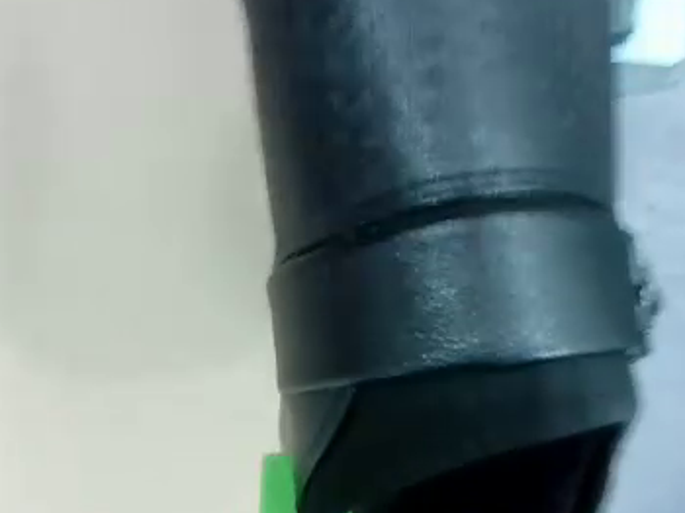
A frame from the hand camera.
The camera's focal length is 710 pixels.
which farther the spot at pixel x=4, y=224 or the spot at pixel x=568, y=279:
The spot at pixel x=4, y=224.
depth of the spot at pixel x=89, y=378:
304 mm.
the spot at pixel x=333, y=104 observed depth:
114 mm.
the spot at pixel x=134, y=216 camera distance:
270 mm.
the spot at pixel x=529, y=83 depth value:
110 mm.
distance from camera to the spot at pixel x=22, y=492:
335 mm.
the spot at pixel x=4, y=224 distance from the spot at pixel x=333, y=104:
204 mm.
